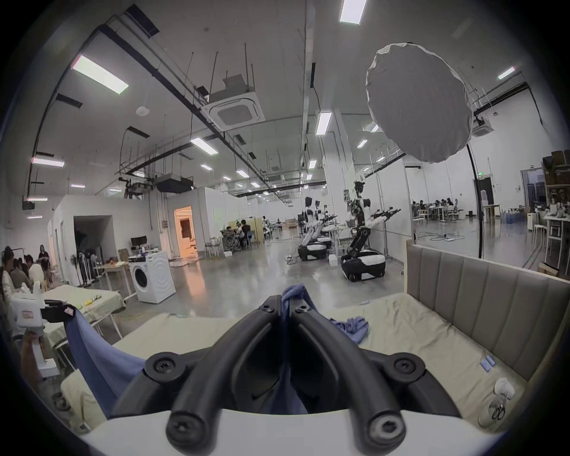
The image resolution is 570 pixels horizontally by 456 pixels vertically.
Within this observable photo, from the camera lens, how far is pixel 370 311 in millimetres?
881

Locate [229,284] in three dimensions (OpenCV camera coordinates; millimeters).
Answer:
(-1110, 1132, 3186)

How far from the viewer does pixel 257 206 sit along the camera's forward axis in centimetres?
830.5

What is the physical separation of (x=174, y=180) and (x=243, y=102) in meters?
5.15

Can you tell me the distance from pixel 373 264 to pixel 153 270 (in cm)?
358.4

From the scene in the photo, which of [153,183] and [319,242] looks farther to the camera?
[153,183]

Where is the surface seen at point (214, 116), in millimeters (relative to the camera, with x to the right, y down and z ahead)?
(-1392, -2219, 2699)

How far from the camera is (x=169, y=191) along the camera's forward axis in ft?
21.20

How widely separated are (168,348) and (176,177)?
7.06 metres

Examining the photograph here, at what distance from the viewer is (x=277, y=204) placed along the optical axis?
8.34 metres

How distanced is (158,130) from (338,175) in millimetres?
7342

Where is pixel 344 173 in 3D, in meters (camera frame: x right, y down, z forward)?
(2.278, -2.112, 5.985)

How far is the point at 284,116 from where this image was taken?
5.94m

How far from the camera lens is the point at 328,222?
4429mm

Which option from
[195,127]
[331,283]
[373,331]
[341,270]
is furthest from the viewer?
[195,127]

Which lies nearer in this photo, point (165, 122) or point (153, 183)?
point (165, 122)

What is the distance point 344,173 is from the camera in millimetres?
5985

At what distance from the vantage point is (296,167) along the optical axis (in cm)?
906.2

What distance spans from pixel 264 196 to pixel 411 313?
26.405ft

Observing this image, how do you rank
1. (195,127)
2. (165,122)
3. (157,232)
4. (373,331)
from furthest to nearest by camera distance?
(157,232)
(195,127)
(165,122)
(373,331)

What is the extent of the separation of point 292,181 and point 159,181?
21.392ft

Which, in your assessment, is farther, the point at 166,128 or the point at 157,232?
the point at 157,232

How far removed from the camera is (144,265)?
2.12 meters
